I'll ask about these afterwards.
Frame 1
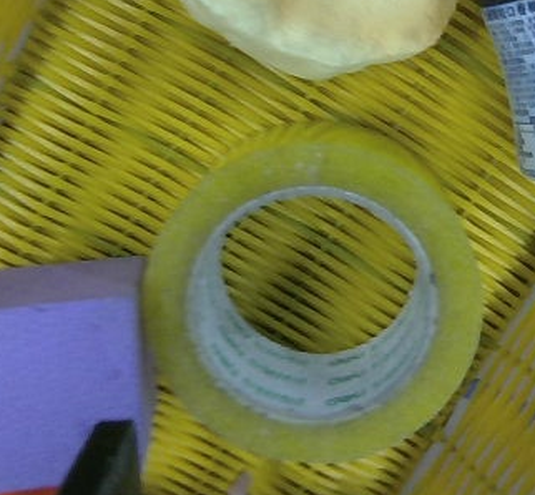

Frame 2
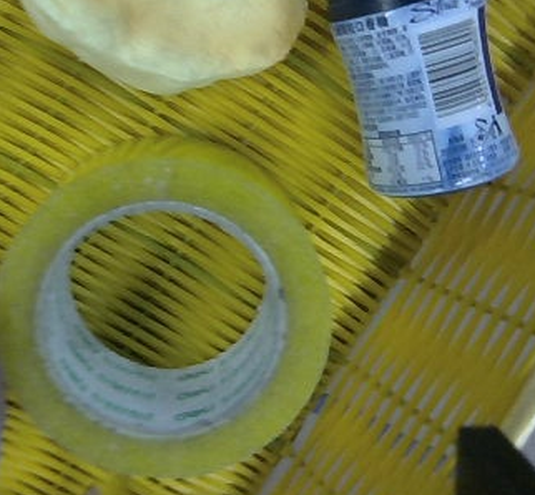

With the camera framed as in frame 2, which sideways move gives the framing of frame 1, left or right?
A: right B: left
B: left

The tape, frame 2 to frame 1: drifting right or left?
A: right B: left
A: right

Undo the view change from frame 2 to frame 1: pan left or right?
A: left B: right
B: right

